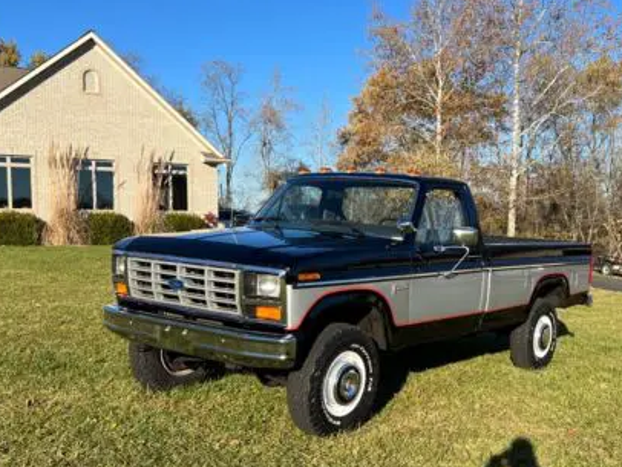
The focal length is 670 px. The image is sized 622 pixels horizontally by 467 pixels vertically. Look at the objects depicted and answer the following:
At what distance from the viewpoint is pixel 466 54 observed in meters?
26.2

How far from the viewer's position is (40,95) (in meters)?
23.4

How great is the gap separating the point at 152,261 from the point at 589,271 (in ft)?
17.2

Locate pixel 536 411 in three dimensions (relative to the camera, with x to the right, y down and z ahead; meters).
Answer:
(1.89, 1.48, 5.39)

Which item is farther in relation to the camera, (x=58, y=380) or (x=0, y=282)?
(x=0, y=282)

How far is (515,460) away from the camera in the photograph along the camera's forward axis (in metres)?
4.29

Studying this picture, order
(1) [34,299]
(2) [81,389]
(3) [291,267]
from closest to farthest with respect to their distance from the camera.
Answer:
(3) [291,267] < (2) [81,389] < (1) [34,299]

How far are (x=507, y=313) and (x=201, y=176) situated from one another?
2116 cm

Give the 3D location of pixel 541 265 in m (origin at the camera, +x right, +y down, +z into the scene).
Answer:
(2.43, 0.33, 6.89)

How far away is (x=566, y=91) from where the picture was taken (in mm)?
23616

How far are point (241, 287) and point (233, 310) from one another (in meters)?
0.18

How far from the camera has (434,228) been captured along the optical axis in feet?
18.9

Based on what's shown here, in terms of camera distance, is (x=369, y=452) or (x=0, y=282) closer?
(x=369, y=452)

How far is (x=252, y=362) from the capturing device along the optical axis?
4325 millimetres

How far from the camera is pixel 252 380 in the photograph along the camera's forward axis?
20.0 ft

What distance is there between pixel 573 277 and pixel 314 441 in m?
4.29

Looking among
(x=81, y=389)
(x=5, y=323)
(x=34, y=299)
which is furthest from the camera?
(x=34, y=299)

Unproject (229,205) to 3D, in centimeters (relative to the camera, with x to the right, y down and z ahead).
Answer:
(-512, -170, 4338)

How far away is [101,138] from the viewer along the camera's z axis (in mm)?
24402

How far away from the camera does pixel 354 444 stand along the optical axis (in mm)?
4524

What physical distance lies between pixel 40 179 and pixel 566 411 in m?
21.3

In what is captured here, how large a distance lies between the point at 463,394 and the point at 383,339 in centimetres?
126

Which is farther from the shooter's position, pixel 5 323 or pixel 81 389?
pixel 5 323
